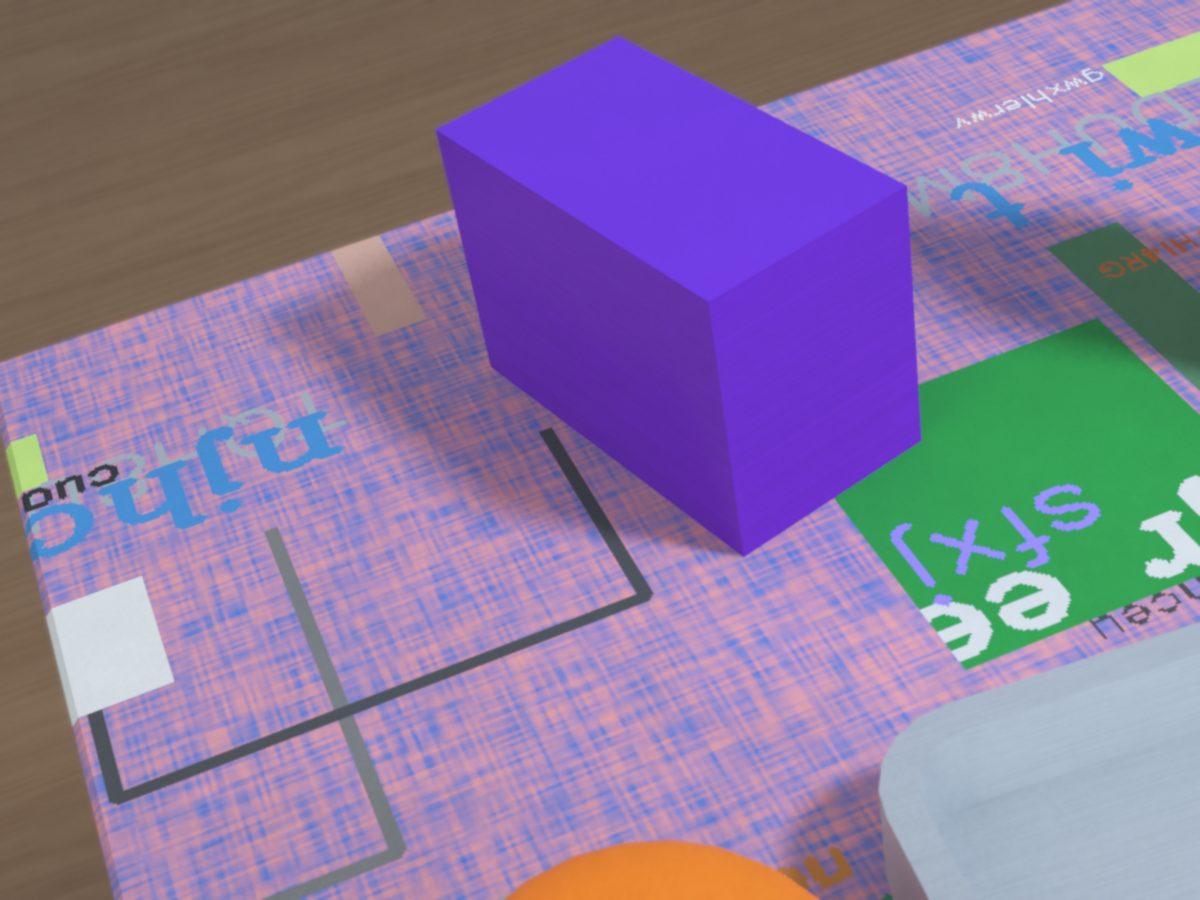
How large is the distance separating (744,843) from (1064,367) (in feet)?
0.53

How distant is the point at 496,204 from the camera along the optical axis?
466 millimetres

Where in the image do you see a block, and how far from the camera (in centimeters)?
[690, 286], 41.0 centimeters

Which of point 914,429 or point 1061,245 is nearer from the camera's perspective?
point 914,429

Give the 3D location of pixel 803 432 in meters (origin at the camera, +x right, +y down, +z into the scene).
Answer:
(0.045, -0.004, 0.444)

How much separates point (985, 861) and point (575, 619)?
0.367 feet

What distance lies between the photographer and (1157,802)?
379 mm

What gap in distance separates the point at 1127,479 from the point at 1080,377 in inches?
1.51

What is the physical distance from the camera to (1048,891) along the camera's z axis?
368mm

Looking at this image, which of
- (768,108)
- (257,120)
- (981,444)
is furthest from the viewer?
(257,120)

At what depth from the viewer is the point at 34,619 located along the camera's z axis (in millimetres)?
1659

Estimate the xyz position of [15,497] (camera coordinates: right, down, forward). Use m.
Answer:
(-0.525, 0.043, 1.787)

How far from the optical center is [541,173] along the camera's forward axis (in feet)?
1.48

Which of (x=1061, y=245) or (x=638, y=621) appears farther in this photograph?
(x=1061, y=245)

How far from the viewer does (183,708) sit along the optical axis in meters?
0.44

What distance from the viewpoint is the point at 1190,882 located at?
14.36 inches

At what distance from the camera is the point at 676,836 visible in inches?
15.51

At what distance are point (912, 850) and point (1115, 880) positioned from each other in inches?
1.71
